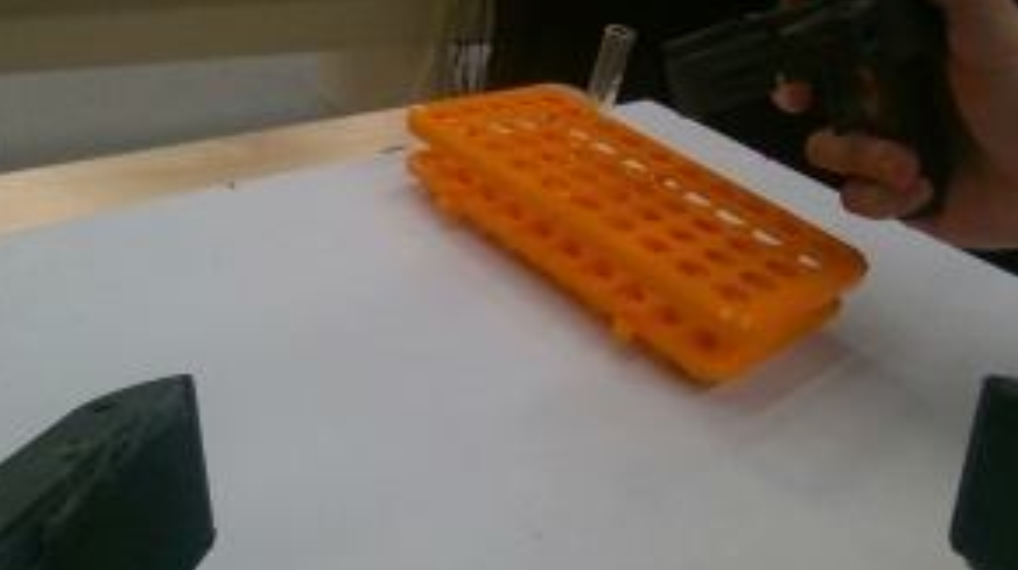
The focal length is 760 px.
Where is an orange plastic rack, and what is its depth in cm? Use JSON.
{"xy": [715, 274], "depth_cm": 34.5}
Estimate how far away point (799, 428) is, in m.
0.349
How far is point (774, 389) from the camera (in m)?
0.369
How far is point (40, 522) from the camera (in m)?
0.063
